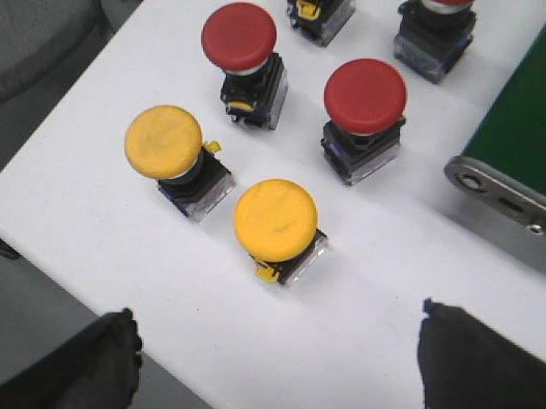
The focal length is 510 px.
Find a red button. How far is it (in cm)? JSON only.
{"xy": [238, 36], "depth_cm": 25.2}
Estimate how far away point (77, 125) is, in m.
0.335
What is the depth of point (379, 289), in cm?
28.5
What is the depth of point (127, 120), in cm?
33.2
